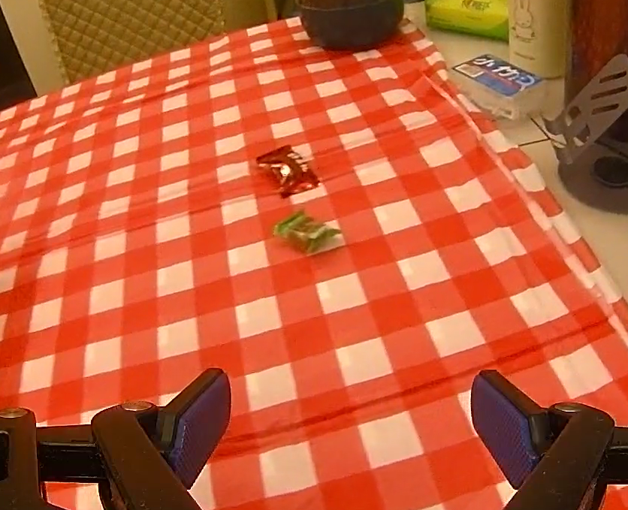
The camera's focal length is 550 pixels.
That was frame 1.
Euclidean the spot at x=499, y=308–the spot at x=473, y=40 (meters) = 0.40
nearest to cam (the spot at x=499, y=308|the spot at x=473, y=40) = spot at x=499, y=308
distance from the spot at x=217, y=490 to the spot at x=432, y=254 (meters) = 0.20
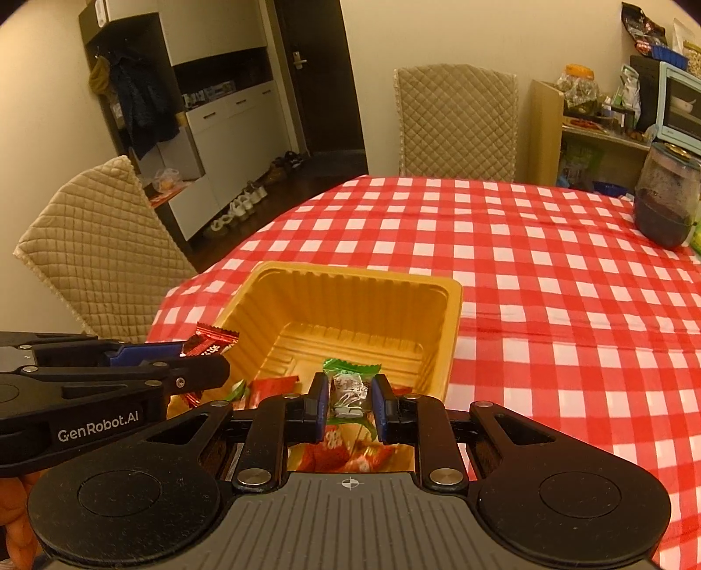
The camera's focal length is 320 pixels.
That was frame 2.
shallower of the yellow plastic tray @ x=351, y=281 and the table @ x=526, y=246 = yellow plastic tray
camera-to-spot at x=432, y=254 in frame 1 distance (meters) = 0.37
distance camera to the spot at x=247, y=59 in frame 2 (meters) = 2.19
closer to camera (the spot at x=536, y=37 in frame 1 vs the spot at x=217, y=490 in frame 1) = spot at x=217, y=490 in frame 1
